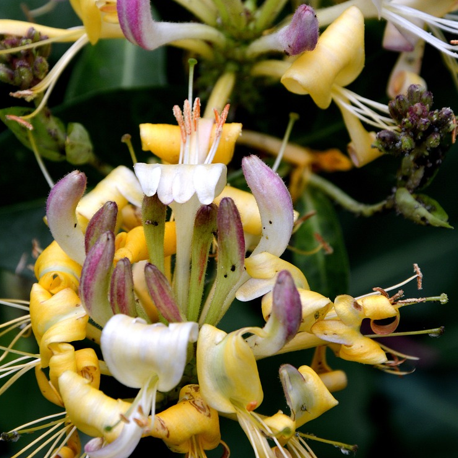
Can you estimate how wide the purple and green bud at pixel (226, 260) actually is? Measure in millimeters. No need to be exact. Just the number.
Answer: 4
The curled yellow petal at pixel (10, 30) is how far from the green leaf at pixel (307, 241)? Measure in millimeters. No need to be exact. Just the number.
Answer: 61
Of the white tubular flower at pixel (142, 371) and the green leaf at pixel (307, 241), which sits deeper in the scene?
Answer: green leaf
